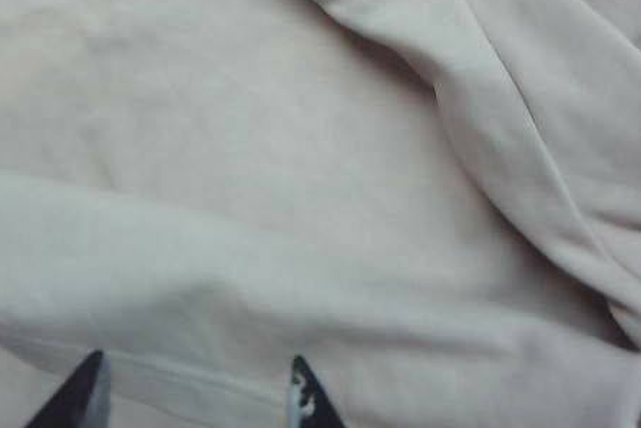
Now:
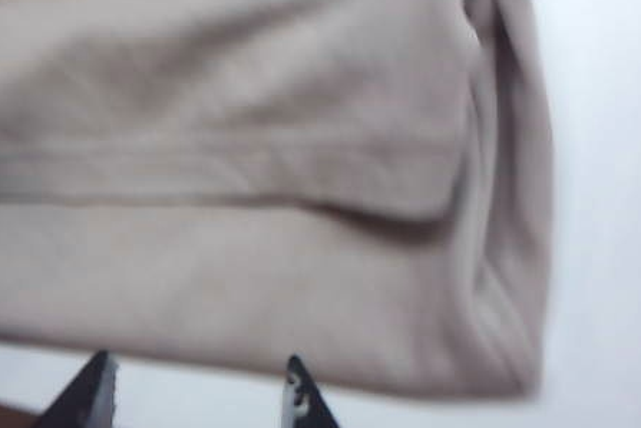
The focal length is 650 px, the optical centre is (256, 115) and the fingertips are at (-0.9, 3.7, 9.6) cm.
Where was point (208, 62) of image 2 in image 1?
[335, 349]
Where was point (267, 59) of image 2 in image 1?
[402, 380]
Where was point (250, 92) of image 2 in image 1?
[378, 401]
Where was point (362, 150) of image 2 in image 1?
out of view
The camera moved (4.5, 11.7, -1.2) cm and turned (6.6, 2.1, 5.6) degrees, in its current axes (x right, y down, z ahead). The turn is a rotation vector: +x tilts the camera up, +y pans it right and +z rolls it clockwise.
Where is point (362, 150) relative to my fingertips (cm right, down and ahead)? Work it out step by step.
Match in image 1: out of view, so can't triangulate
Depth by eye ≈ 20.1 cm
Right of the camera = (x − centre x) × depth ÷ focal length = (362 − 256) × 20.1 ÷ 650 = 3.3 cm
Down from the camera = (y − centre y) × depth ÷ focal length = (150 − 115) × 20.1 ÷ 650 = 1.1 cm
From the fingertips = (right, down, depth) − fingertips = (3.3, 1.1, 20.1) − (-0.9, 3.7, 9.6) = (4.2, -2.6, 10.5) cm
Between the fingers? no
